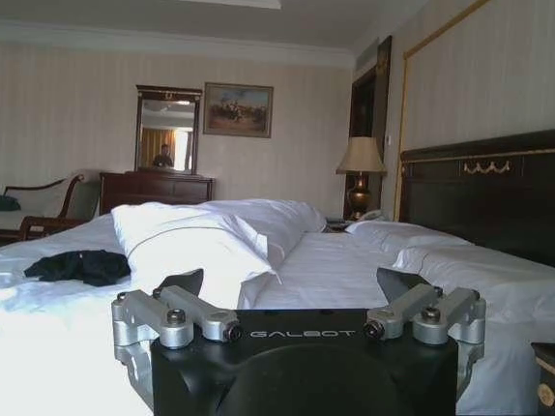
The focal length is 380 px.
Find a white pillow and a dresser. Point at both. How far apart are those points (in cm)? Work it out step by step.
White pillow: at (166, 241), depth ≈ 102.2 cm
Dresser: at (134, 188), depth ≈ 389.7 cm
Gap in the image plane ≈ 111.5 cm
Depth gap = 389.7 − 102.2 = 287.5 cm
Total distance = √(gap in the image plane² + depth gap²) = √(111.5² + 287.5²) = 308.4 cm
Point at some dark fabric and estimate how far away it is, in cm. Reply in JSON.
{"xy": [100, 268], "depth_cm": 106.2}
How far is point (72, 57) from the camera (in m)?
4.24
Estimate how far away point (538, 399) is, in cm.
93.5
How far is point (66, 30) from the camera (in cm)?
421.8
